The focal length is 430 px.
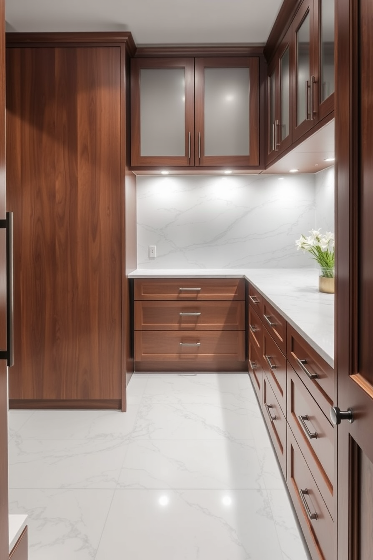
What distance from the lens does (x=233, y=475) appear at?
208cm

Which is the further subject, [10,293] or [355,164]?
[10,293]

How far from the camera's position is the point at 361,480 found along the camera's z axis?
0.84 meters

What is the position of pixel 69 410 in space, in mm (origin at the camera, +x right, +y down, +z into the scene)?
(-814, 906, 2973)

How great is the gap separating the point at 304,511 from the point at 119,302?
1750 mm

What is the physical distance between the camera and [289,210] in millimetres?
3803

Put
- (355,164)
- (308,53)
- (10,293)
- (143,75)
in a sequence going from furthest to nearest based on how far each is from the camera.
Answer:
(143,75)
(308,53)
(10,293)
(355,164)

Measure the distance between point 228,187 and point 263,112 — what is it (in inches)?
29.1

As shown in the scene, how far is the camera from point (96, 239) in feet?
9.43

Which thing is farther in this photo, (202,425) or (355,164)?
(202,425)

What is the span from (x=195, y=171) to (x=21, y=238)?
1448mm

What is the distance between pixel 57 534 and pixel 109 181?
6.64 ft

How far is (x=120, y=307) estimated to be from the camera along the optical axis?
2.92 meters

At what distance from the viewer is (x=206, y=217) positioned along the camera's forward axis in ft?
12.6

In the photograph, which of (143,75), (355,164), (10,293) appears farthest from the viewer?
(143,75)

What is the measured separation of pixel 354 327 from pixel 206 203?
309 centimetres

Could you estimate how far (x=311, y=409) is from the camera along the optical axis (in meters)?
1.48

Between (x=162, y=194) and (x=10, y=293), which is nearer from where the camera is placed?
(x=10, y=293)

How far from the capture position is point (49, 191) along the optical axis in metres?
2.86

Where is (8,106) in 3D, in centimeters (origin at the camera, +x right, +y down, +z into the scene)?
(-119, -116, 283)

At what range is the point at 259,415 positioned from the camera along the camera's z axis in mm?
2750

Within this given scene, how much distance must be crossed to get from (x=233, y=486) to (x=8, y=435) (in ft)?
4.68

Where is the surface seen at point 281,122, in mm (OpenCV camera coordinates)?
(630, -1044, 2805)
